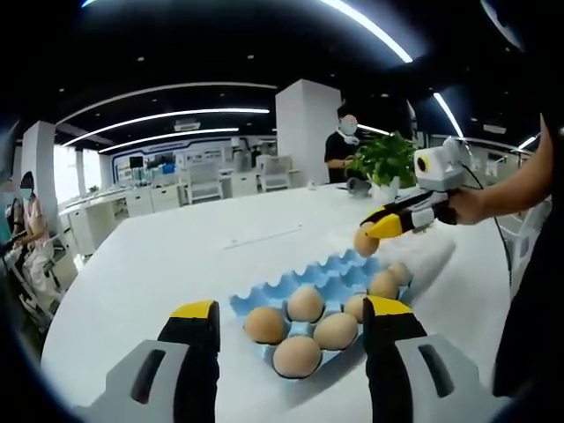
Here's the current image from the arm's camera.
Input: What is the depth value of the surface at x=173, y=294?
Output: roughly 25.4 centimeters
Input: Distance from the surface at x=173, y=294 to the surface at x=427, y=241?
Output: roughly 58.3 centimeters
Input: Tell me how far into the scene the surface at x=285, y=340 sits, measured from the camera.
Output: roughly 14.2 centimeters
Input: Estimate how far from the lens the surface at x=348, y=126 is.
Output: roughly 146.6 centimeters
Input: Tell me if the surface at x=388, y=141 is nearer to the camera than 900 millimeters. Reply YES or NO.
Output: YES
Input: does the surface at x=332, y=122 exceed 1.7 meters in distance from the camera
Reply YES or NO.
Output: YES
